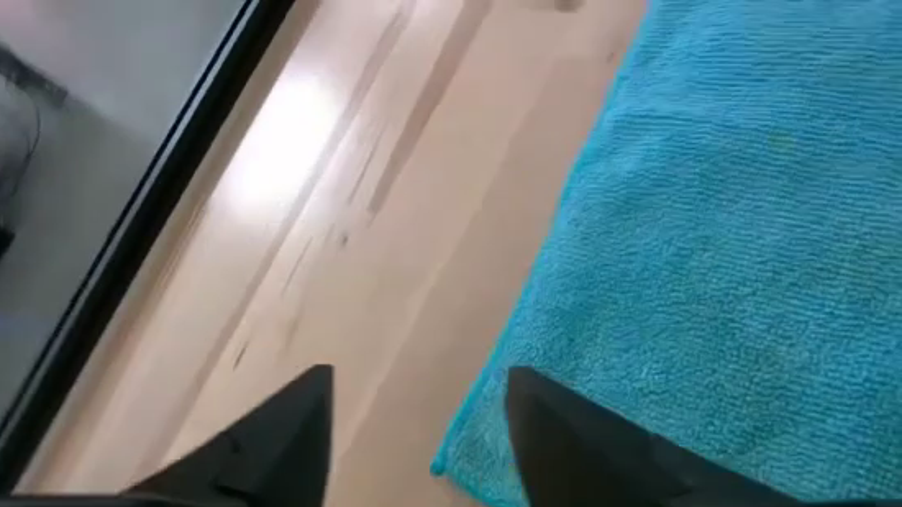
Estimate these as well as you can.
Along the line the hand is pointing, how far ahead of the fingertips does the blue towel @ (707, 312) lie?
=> around 60 mm
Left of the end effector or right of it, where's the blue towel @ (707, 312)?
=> right
